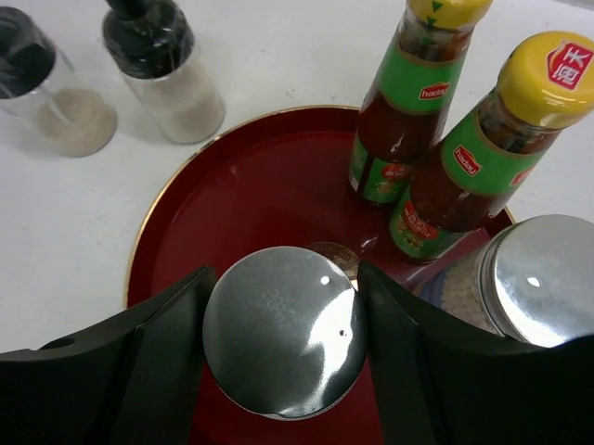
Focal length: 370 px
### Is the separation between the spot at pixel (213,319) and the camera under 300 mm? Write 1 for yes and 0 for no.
1

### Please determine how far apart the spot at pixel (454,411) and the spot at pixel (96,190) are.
About 349 mm.

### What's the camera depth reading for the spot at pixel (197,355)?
About 122 mm.

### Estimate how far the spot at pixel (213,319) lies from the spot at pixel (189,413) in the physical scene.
About 30 mm.

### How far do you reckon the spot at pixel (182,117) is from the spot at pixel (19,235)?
About 182 mm.

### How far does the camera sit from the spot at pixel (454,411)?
About 61 mm.

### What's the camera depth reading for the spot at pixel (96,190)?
About 331 mm.

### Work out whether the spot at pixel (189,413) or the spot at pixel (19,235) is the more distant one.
The spot at pixel (19,235).

